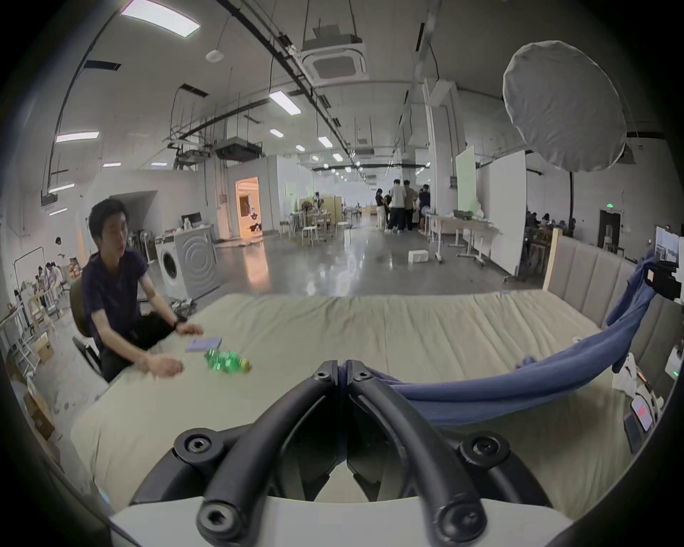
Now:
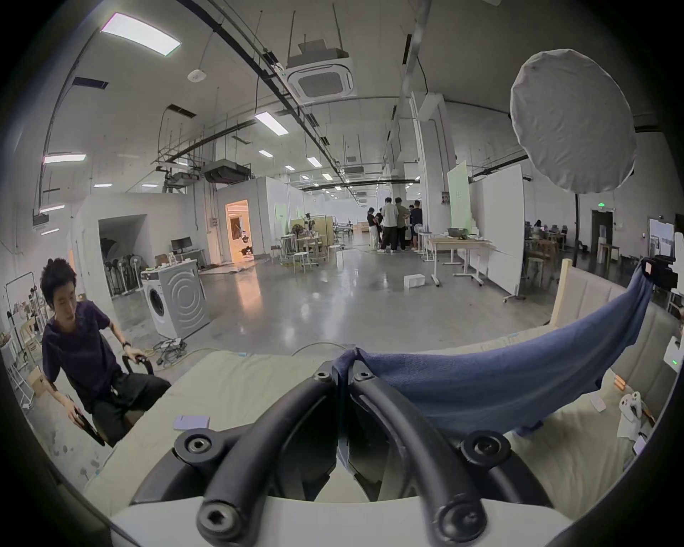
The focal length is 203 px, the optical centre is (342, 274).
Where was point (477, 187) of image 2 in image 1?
[484, 172]
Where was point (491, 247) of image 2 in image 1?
[494, 229]
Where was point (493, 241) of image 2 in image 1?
[496, 223]
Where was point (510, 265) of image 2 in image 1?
[511, 248]
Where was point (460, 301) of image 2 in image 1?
[461, 278]
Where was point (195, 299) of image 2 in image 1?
[207, 265]
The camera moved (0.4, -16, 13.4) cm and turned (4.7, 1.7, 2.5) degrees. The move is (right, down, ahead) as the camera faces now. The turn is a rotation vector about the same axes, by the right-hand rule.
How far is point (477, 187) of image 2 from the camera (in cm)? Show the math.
In image 1: (484, 172)
Lens distortion: too large to triangulate
Estimated depth ≈ 298.8 cm
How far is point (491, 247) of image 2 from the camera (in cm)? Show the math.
In image 1: (494, 229)
Lens distortion: too large to triangulate
Estimated depth ≈ 268.4 cm
